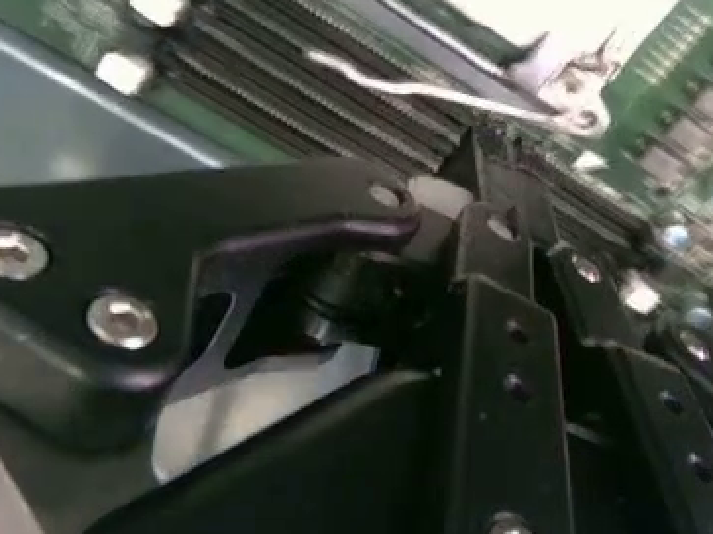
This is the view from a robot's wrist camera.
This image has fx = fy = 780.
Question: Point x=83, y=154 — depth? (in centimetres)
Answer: 20.0 centimetres

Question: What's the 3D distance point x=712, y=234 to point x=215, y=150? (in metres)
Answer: 0.143 metres

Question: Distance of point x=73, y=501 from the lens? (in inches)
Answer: 2.7 inches

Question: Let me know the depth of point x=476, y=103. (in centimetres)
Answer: 20.0 centimetres

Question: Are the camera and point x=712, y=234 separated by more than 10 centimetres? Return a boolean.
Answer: True

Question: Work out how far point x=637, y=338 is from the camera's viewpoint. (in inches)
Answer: 4.3 inches

